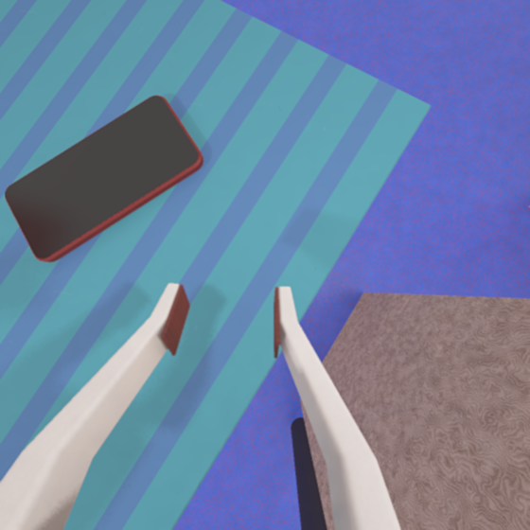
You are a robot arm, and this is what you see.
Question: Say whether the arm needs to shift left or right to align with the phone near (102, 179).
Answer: left

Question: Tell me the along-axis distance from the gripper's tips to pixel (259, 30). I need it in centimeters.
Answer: around 21.0 centimeters

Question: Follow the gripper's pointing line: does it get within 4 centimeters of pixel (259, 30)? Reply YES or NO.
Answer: NO

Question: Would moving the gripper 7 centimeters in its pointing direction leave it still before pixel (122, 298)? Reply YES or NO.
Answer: NO

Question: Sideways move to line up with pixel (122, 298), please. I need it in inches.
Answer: left: 3.7 inches

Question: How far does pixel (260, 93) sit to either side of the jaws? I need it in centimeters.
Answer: right: 1.1 centimeters

